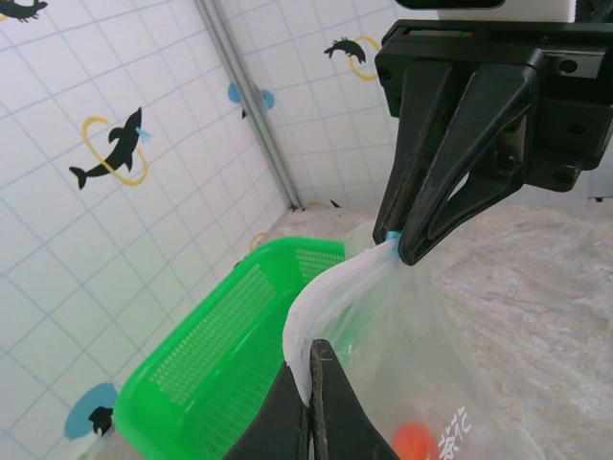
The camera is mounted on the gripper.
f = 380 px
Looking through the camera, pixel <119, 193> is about 63.1 cm away.
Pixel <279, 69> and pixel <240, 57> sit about 9.4 cm from each other.
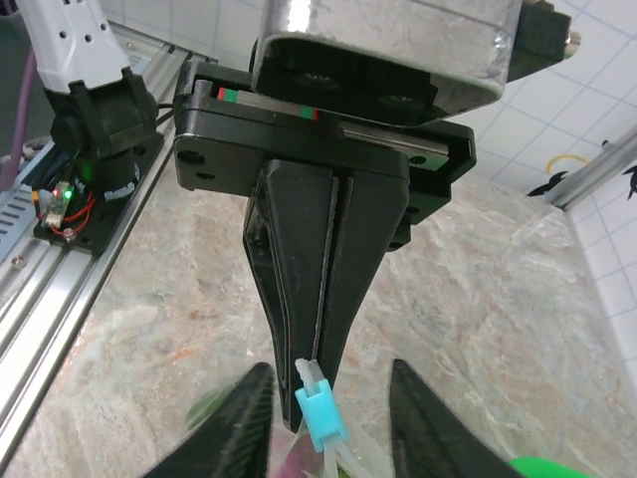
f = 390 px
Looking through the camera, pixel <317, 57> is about 7.6 cm away.
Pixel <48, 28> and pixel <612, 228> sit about 85.6 cm from each other.
